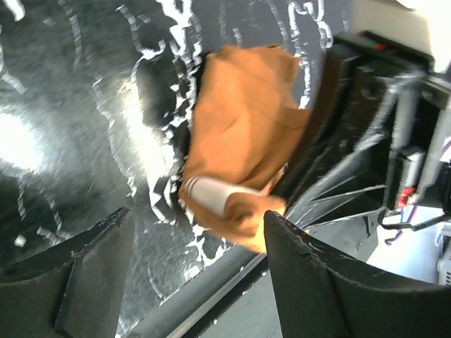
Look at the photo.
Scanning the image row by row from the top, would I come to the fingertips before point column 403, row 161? no
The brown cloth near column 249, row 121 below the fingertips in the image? no
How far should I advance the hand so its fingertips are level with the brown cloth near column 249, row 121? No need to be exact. 8 cm
